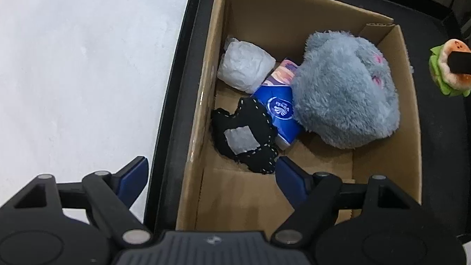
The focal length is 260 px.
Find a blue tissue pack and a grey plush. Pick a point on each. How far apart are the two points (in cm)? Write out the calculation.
Blue tissue pack: at (275, 91), depth ≈ 21.3 cm
Grey plush: at (342, 87), depth ≈ 14.9 cm
Gap in the image plane ≈ 3.0 cm
Depth gap = 21.3 - 14.9 = 6.4 cm
Total distance = √(gap in the image plane² + depth gap²) = √(3.0² + 6.4²) = 7.1 cm
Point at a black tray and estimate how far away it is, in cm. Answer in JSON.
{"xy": [424, 22], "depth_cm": 29.1}
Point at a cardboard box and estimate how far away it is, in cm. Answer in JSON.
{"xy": [222, 195], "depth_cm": 20.5}
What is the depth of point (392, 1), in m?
0.300
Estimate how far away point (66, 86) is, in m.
0.254
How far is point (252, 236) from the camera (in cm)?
6.0
